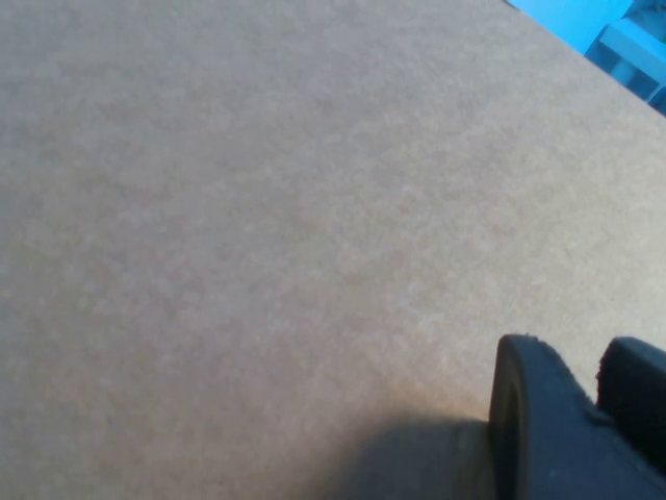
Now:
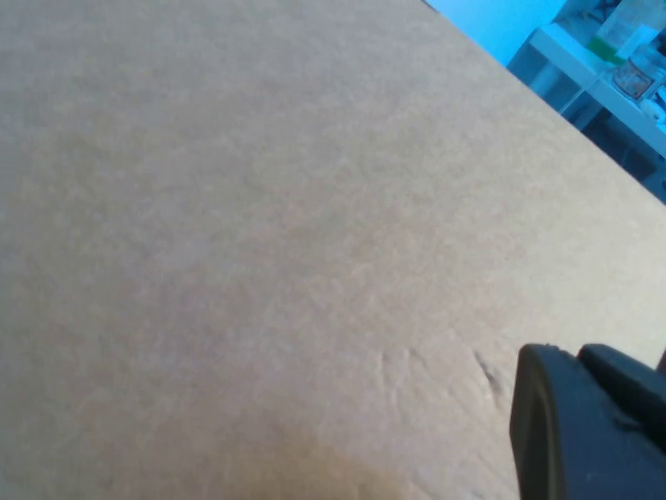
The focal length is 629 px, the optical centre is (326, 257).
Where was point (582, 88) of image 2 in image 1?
[660, 83]
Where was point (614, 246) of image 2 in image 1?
out of view
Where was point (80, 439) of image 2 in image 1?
out of view
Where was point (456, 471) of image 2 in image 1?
out of view
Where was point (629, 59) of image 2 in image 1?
out of view
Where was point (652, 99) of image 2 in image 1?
out of view
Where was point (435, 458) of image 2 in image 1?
out of view
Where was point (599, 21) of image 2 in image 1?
out of view
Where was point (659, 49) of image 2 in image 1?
out of view
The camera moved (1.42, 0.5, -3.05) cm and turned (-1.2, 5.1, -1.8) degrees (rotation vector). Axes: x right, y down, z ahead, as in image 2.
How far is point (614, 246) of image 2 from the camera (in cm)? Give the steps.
Same point in image 1: out of view, so can't triangulate
Depth by eye ≈ 21.1 cm
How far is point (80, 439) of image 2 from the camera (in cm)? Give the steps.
Same point in image 1: out of view, so can't triangulate
Depth by eye ≈ 10.7 cm
